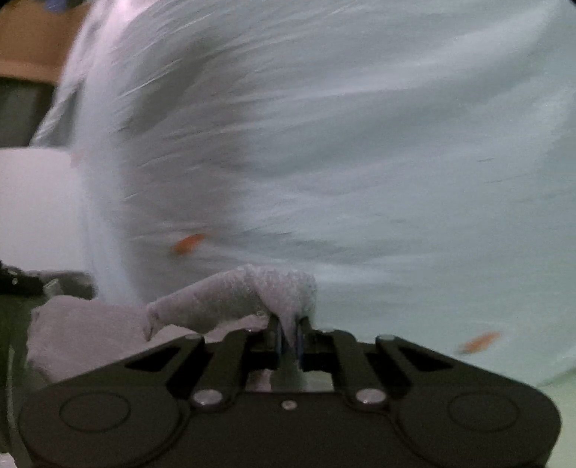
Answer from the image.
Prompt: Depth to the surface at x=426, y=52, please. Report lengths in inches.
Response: About 9.3 in.

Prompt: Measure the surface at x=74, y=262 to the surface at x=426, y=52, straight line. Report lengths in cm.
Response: About 81.2 cm.

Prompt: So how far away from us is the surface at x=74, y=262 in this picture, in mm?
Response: About 559 mm.

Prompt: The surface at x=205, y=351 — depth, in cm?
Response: About 8.3 cm.

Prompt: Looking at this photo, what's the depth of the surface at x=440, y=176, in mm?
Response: About 266 mm.

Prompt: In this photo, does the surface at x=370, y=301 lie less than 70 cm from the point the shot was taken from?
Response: Yes.

